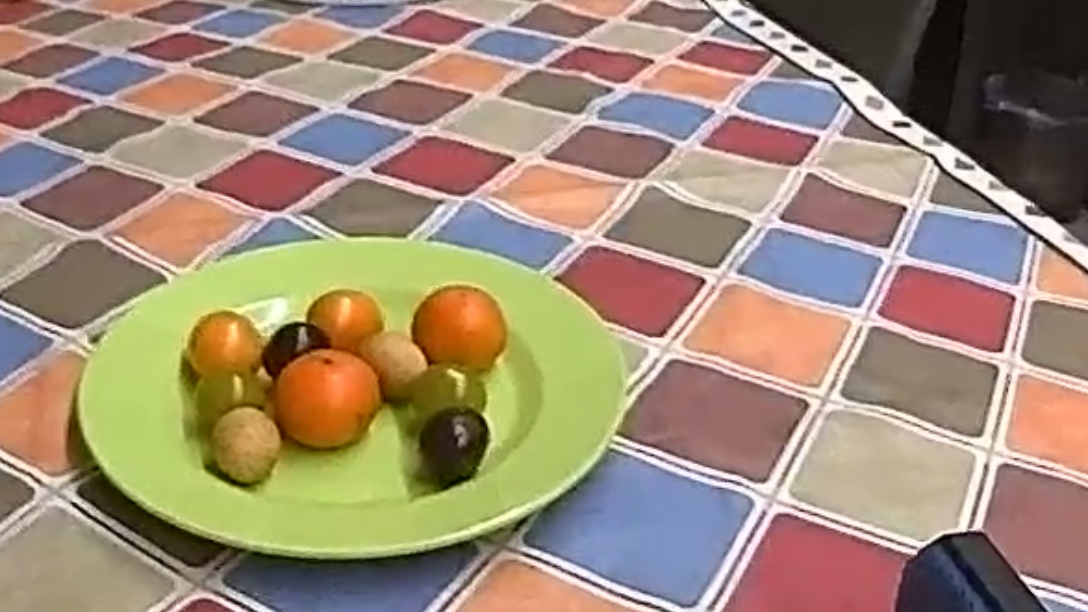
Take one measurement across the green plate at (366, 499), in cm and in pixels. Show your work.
Physical span ≈ 21.7 cm
Opposite edges: (76, 399), (625, 399)
Span in the image = 625 - 76 = 549 px
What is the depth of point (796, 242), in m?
0.595
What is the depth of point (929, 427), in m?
0.444
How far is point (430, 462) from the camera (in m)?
0.407
